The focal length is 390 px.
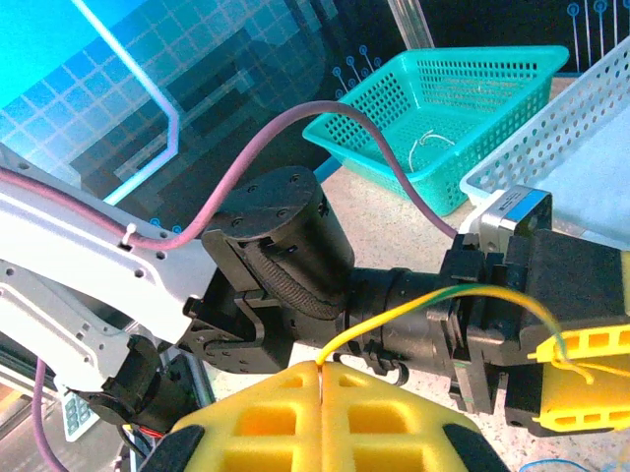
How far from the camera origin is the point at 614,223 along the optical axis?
38.2 cm

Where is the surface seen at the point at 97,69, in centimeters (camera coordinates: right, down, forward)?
(-34.2, -26.8, 59.7)

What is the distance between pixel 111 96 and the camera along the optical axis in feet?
2.03

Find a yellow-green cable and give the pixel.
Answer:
(439, 294)

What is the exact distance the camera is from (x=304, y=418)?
66 mm

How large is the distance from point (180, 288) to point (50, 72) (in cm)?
54.5

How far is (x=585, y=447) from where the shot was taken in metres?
0.28

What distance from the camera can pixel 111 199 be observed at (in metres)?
0.67

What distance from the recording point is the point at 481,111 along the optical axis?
0.62 metres

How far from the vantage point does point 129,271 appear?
226 mm

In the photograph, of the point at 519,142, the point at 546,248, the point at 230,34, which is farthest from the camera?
the point at 230,34

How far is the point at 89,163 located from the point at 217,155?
0.702ft

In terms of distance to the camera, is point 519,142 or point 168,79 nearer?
point 519,142

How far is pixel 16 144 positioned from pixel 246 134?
365mm

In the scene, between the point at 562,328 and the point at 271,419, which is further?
the point at 562,328

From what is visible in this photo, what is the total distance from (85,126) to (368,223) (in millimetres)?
481

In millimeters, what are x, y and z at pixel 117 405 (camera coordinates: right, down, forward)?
(-218, 182, 419)

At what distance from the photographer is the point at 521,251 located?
18.3 centimetres
